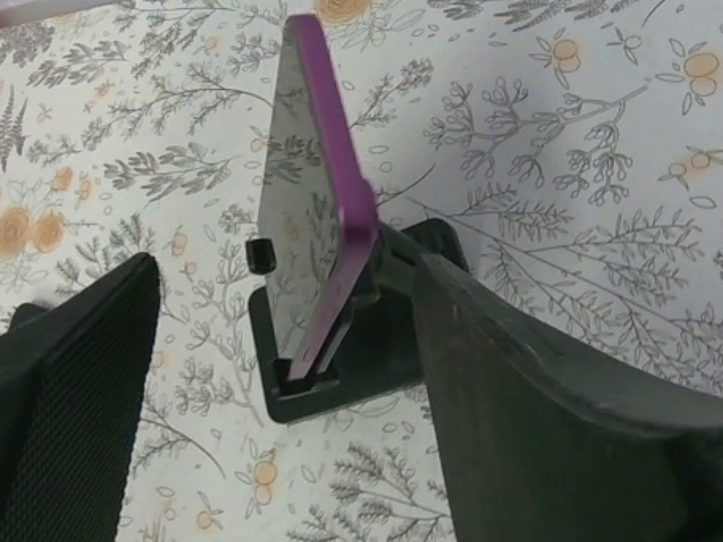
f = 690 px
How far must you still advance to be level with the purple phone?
About 2.4cm.

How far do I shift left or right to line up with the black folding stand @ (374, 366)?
Close to 4.0cm to the right.

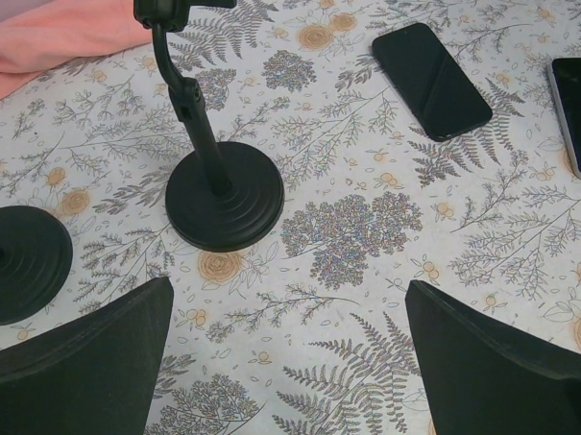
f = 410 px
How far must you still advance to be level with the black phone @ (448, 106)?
About 29.3cm.

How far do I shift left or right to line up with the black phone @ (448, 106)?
Close to 15.9cm to the right.

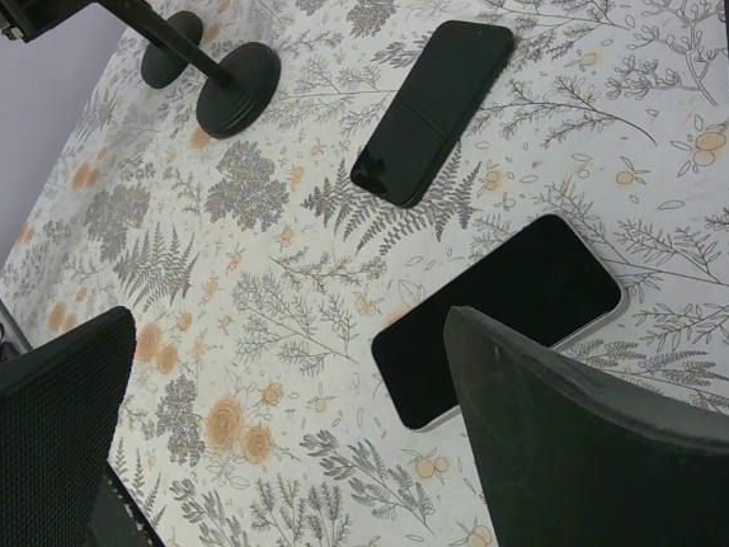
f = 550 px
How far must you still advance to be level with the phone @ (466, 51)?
About 28.7cm.

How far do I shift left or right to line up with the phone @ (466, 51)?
Close to 12.6cm to the right.

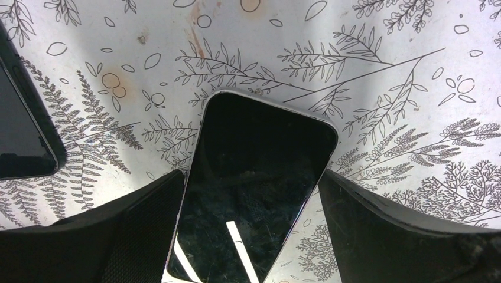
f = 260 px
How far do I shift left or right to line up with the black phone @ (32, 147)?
Close to 11.8cm to the left.

